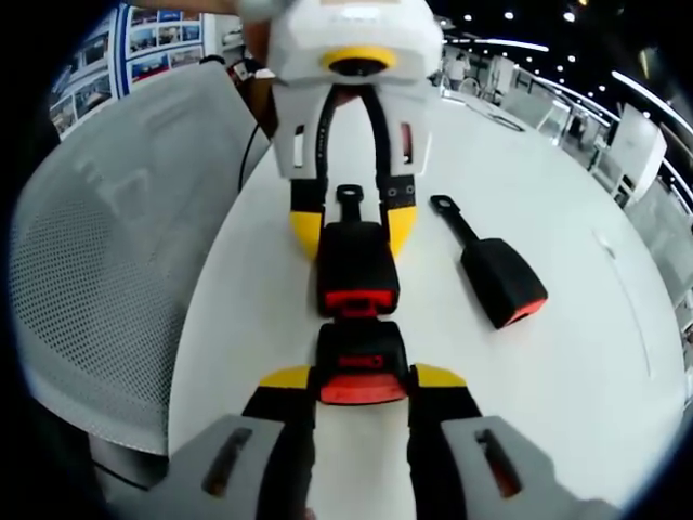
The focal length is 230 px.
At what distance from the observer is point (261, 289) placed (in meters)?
0.166

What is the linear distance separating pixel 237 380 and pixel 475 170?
39.6cm

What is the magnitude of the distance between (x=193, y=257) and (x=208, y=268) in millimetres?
34

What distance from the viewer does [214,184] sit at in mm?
226

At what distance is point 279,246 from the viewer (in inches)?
7.61

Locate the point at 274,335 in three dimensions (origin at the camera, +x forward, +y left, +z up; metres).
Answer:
(0.145, 0.054, -0.047)

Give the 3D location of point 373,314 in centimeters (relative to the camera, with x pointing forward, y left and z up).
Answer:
(13.6, -1.2, -2.9)

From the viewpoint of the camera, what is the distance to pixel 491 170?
0.315 metres

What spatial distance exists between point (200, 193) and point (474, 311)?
290 mm

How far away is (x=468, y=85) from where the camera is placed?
3.417 m

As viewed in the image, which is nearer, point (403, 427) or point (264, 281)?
point (403, 427)

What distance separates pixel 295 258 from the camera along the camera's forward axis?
0.185 meters

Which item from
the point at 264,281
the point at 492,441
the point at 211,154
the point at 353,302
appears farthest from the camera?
the point at 211,154

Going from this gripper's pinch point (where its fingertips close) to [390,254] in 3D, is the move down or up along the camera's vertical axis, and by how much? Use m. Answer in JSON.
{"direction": "up", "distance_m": 0.070}

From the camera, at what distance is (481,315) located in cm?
15.5

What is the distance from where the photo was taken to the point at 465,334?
0.147m

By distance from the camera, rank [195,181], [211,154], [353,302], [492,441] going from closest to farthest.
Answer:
[492,441]
[353,302]
[195,181]
[211,154]

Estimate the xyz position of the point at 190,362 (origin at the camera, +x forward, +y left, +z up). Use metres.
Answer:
(0.125, 0.119, -0.070)

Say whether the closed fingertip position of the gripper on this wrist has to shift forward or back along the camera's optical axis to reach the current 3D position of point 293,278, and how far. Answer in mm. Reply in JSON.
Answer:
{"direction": "forward", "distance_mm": 47}

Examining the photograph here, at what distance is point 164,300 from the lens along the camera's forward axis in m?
0.146

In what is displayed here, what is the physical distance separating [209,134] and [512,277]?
354 millimetres

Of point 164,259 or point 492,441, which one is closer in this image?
point 492,441

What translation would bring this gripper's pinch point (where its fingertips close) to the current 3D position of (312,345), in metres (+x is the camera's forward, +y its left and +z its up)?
(0.016, 0.031, 0.011)

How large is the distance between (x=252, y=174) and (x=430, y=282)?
0.258 metres

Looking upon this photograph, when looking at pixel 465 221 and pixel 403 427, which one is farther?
pixel 465 221

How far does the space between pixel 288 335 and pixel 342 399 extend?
6.0cm

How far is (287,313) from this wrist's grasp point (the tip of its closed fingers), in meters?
0.065
